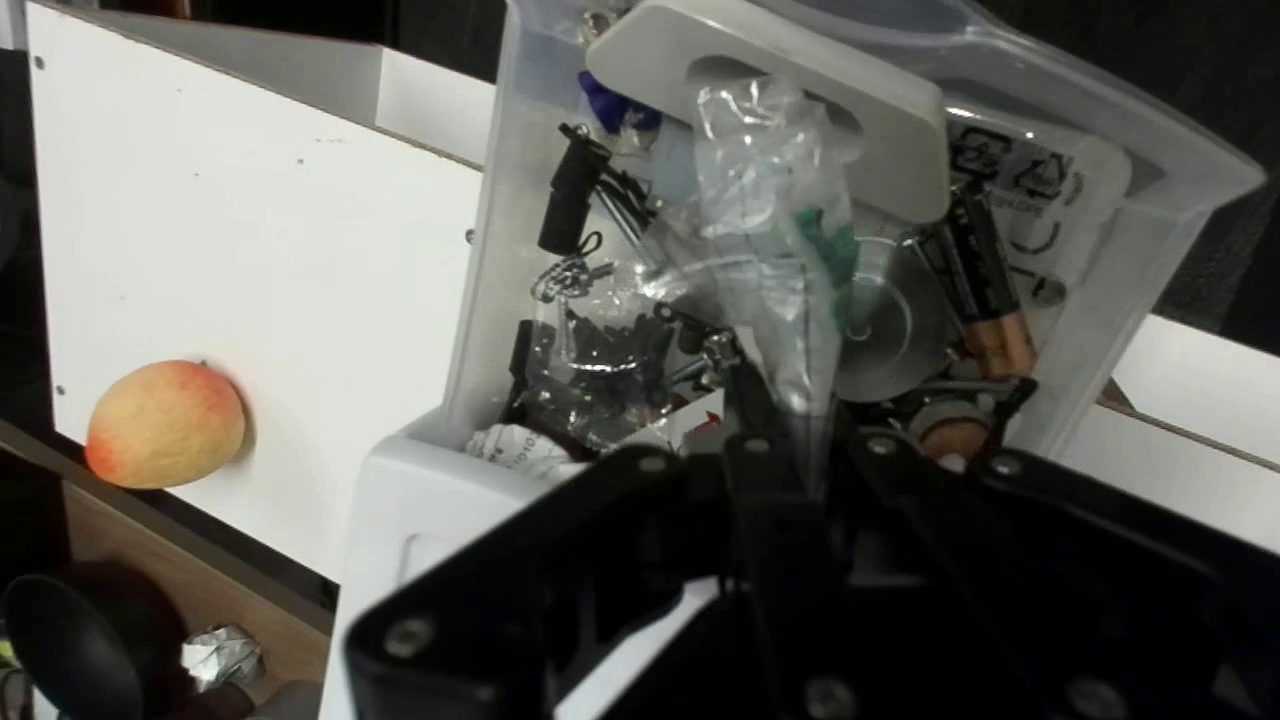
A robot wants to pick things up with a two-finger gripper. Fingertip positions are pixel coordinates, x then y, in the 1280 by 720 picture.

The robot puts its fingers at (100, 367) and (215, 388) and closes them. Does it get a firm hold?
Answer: No

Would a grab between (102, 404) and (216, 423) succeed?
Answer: Yes

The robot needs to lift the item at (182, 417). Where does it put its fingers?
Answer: [[137, 358], [174, 495]]

